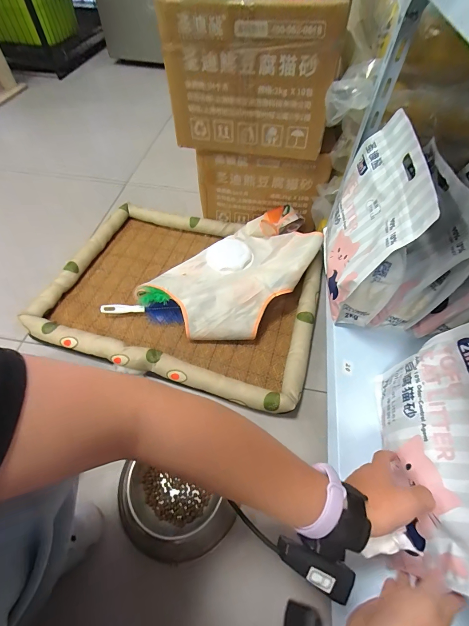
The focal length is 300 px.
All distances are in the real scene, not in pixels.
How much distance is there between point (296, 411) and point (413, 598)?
31.8 centimetres

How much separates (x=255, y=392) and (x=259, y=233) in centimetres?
37.3

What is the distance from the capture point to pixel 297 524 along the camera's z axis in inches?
10.53

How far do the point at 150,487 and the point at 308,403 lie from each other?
0.320 meters

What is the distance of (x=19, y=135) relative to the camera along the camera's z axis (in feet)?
3.493

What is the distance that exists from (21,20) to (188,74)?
1.207 m

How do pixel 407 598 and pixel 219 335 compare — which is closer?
pixel 407 598

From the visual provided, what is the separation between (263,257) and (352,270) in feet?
0.913

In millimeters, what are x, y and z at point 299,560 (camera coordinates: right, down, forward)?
(62, 236, 281)

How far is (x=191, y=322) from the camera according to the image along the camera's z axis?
2.038 ft

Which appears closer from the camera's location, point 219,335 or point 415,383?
point 415,383

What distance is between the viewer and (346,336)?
56.4cm

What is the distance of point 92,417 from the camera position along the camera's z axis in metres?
0.189

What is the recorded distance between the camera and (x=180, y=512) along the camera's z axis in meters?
0.466

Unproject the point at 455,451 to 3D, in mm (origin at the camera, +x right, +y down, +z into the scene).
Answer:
(250, 157, 334)

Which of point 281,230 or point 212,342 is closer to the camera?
point 212,342

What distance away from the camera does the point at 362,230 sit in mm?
503

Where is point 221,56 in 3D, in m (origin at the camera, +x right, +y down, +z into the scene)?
(-0.023, -0.444, 0.511)

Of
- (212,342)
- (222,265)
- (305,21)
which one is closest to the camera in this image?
(305,21)

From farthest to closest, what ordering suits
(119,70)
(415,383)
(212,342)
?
(119,70), (212,342), (415,383)

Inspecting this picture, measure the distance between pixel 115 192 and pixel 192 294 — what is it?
1.876ft

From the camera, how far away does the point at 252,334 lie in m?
0.621

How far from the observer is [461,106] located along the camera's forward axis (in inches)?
17.72
